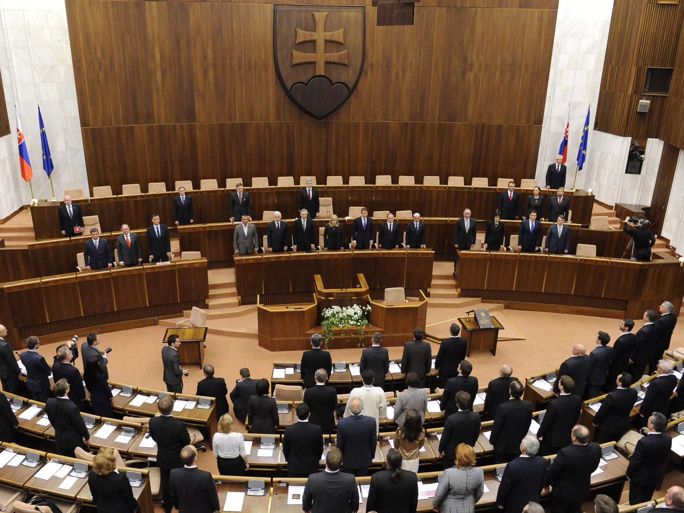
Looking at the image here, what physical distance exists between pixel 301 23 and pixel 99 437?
407 inches

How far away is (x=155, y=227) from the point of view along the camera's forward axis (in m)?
10.2

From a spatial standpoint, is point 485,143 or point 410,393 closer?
point 410,393

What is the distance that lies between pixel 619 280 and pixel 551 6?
6920mm

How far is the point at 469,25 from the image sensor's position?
13508 millimetres

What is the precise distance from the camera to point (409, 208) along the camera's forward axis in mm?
12885

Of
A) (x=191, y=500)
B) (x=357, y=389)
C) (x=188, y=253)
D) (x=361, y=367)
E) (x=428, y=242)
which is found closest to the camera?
(x=191, y=500)

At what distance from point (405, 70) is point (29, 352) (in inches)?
416

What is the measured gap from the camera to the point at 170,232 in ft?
40.5

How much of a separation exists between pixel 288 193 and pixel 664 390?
8307mm

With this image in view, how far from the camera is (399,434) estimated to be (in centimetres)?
500

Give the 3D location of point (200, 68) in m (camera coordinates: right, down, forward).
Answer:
(-3.29, -4.37, 12.88)

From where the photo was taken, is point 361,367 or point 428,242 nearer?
point 361,367

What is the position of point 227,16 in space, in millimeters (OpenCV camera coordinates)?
(-2620, -5488, 12748)

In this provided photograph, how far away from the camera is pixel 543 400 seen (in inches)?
275

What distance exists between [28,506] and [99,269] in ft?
19.4

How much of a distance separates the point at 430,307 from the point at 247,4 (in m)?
7.99

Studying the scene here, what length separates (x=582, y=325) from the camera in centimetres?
1066

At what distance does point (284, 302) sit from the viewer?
424 inches

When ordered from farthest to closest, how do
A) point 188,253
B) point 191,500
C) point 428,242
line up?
1. point 428,242
2. point 188,253
3. point 191,500

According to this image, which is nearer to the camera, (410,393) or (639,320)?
(410,393)

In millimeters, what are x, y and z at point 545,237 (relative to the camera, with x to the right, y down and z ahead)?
(4187, -398, 11653)

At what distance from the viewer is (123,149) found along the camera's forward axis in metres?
12.9
